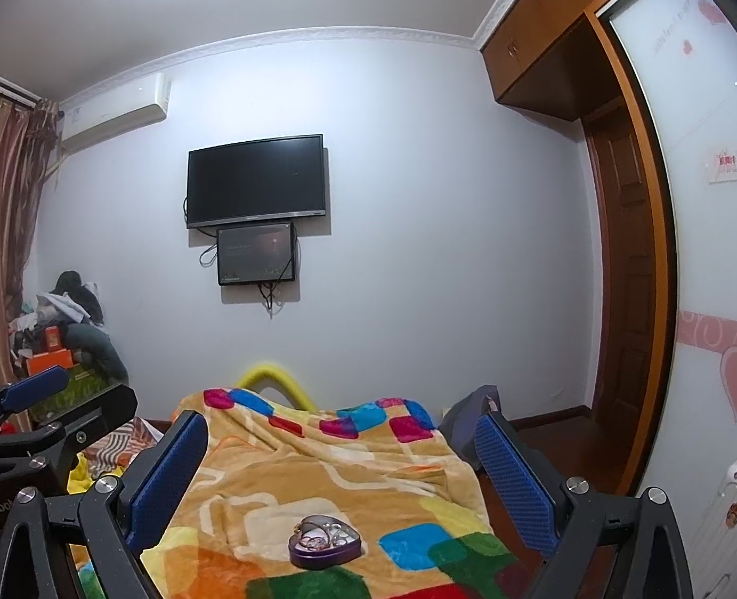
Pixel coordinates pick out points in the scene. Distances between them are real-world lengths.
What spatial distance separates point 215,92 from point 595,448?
9.983 feet

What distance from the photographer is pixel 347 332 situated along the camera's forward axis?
5.480 feet

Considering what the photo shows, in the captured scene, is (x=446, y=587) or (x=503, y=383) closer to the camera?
(x=446, y=587)

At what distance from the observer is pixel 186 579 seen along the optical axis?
23.8cm

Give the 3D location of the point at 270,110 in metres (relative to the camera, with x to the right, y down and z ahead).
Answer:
(-0.515, -1.068, 1.558)

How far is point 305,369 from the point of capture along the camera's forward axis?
1.659m

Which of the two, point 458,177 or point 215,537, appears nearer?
point 215,537

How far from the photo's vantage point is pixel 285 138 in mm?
1510

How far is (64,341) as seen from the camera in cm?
114.3

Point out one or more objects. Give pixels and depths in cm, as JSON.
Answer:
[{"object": "tin", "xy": [324, 540], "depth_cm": 37.8}, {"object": "dark television", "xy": [256, 179], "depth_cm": 150.7}, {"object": "smaller screen", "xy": [256, 259], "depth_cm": 152.7}]

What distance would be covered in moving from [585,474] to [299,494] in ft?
5.121

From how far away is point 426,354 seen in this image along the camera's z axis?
172.2 cm

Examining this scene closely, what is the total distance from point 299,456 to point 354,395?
1101 millimetres

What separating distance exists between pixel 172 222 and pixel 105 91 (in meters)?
1.261

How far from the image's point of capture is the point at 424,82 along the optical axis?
5.382 ft

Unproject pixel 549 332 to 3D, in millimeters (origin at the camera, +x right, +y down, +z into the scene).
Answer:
(1118, 180, 1806)

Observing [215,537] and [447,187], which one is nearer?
[215,537]

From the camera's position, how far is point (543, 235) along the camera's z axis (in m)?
1.764
